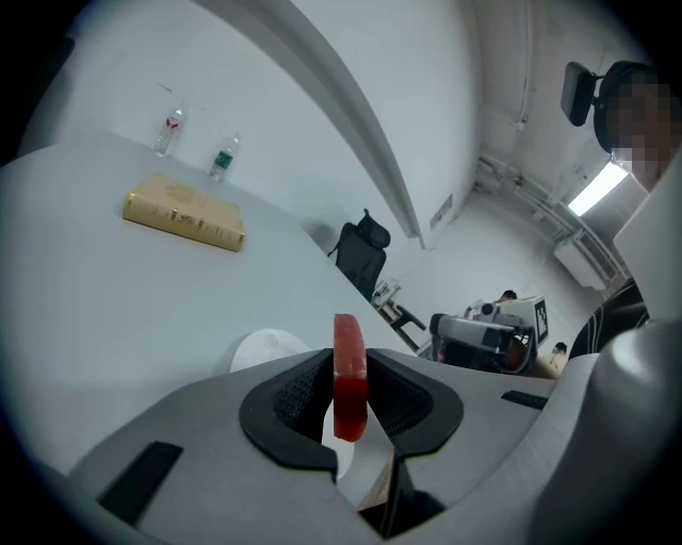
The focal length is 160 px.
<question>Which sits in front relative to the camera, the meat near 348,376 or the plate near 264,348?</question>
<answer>The meat.</answer>
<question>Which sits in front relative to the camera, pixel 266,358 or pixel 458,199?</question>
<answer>Pixel 266,358.</answer>
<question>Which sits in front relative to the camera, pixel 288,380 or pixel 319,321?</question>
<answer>Pixel 288,380.</answer>
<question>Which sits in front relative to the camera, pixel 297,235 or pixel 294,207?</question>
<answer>Pixel 297,235.</answer>
